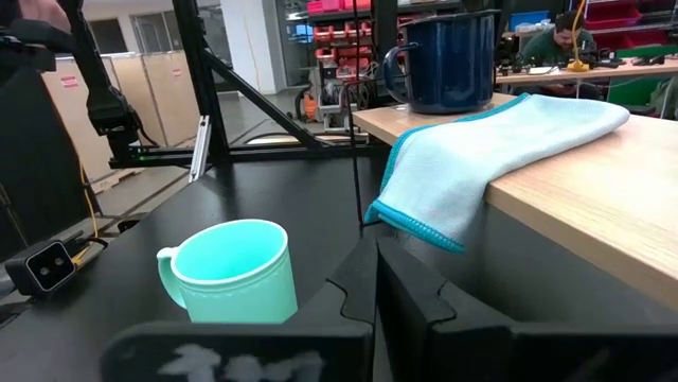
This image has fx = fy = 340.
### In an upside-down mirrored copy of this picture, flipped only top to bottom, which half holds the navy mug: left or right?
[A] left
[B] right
B

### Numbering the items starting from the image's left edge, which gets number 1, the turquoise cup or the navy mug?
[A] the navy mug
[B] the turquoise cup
B

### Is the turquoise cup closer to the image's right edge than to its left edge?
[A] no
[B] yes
A

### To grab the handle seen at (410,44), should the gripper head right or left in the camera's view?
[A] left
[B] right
B

